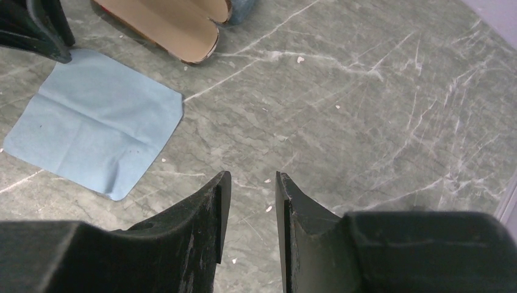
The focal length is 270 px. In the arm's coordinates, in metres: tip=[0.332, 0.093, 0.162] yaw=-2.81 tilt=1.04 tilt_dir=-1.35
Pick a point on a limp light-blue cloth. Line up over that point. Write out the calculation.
Limp light-blue cloth: pixel (96, 125)
Going straight down, the gripper lands at: (234, 183)
Error right in the image ≈ -0.148 m
Error up in the image ≈ 0.059 m
Image right, in the arm's axes = (cos(yaw), sin(yaw)) = (cos(-2.81), sin(-2.81)) = (-0.946, -0.326)
Image up, in the arm's axes = (-sin(yaw), cos(yaw)) = (0.326, -0.946)
Move = error right * image right + error up * image up = -0.148 * (-0.946, -0.326) + 0.059 * (0.326, -0.946) = (0.159, -0.008) m
Goal = tip + move = (0.332, 0.093) + (0.159, -0.008) = (0.491, 0.085) m
Length of the move = sqrt(0.159^2 + (-0.008)^2) = 0.159 m
Lined up to begin with (within 0.02 m)? 0.159 >= 0.02, so no
